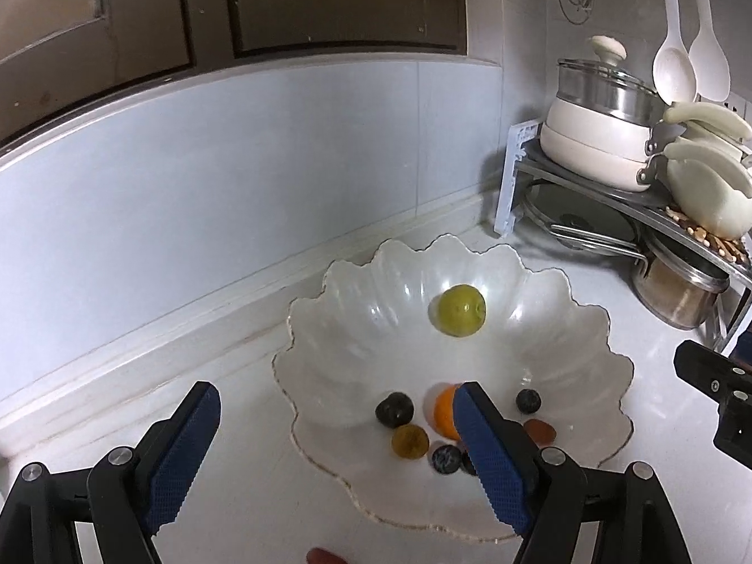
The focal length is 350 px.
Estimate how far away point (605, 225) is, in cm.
42.0
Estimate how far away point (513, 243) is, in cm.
45.7
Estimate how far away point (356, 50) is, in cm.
32.7
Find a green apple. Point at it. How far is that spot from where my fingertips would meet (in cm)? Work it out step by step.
Where the fingertips would meet: at (335, 382), depth ≈ 13.1 cm
Green apple: at (460, 311), depth ≈ 29.9 cm
Forward = object depth − fingertip depth = 29.9 − 13.1 = 16.8 cm
Right of the fingertips ≈ 11.3 cm
Down from the fingertips ≈ -1.8 cm
Distance = √(forward² + right² + down²) = √(16.8² + 11.3² + (-1.8)²) = 20.3 cm
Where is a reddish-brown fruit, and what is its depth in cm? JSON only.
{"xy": [327, 563], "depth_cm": 17.2}
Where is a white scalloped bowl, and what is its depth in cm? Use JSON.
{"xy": [555, 356], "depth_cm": 27.2}
